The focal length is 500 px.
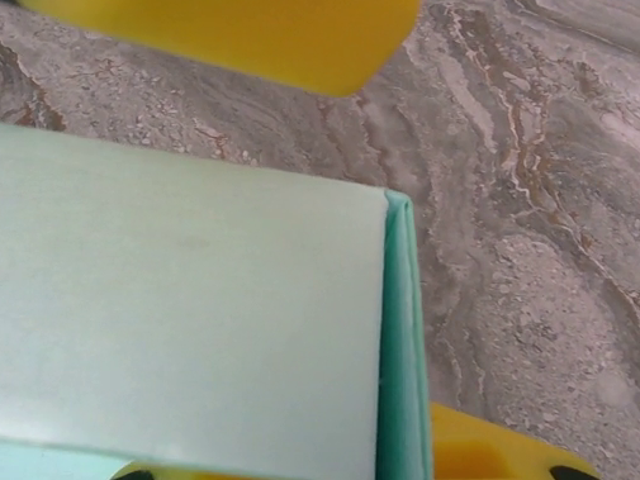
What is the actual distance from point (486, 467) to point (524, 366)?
102mm

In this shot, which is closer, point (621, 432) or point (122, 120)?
point (621, 432)

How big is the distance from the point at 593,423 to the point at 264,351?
5.78 inches

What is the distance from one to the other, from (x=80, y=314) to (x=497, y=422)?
13.8 cm

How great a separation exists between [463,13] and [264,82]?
5.28 inches

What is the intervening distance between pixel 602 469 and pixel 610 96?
0.627 feet

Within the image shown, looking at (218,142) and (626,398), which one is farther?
(218,142)

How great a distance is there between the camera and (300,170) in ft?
0.658

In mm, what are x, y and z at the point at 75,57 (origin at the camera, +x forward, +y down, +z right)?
(225, -82, -110)

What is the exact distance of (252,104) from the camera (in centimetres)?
22.0

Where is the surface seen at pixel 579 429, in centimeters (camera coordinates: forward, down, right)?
(15.3, 6.0, 8.2)

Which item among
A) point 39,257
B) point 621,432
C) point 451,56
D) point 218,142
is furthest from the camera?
point 451,56

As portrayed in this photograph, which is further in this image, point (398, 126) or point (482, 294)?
point (398, 126)

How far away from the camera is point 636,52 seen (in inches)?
10.92

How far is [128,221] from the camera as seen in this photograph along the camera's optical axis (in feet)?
0.194

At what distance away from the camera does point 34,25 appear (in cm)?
23.4

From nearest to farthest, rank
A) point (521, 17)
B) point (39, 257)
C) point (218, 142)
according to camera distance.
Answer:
point (39, 257), point (218, 142), point (521, 17)

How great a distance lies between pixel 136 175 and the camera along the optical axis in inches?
2.53

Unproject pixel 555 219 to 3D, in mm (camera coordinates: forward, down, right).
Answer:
(200, -8, 98)

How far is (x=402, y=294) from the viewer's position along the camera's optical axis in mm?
62

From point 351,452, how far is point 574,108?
0.815 ft

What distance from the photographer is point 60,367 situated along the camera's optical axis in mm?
47

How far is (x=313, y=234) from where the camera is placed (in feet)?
0.205
